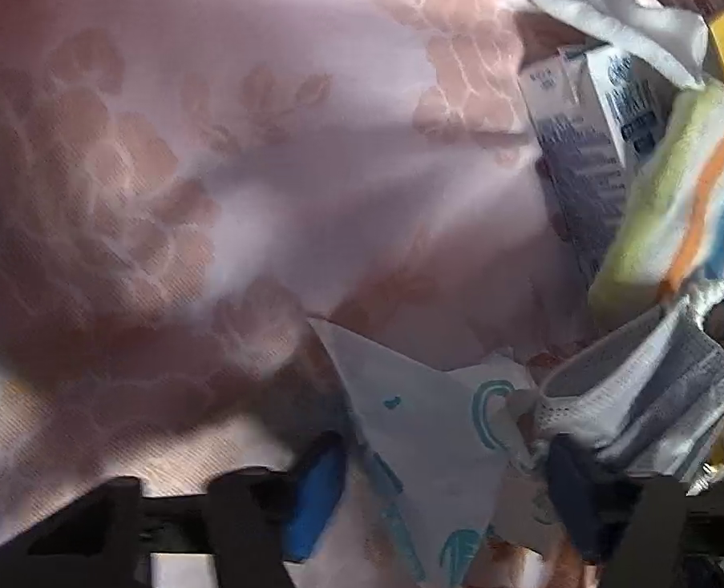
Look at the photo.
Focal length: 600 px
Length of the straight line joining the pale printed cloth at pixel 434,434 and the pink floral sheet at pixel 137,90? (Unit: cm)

Approximately 11.5 cm.

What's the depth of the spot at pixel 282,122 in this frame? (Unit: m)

Close to 0.166 m.

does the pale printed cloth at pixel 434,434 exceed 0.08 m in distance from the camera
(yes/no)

Yes.

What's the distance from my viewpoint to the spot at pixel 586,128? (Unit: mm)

Close to 221 mm.

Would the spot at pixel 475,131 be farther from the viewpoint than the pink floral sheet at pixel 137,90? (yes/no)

Yes.

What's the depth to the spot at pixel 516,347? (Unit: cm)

It's 21.9 cm away.

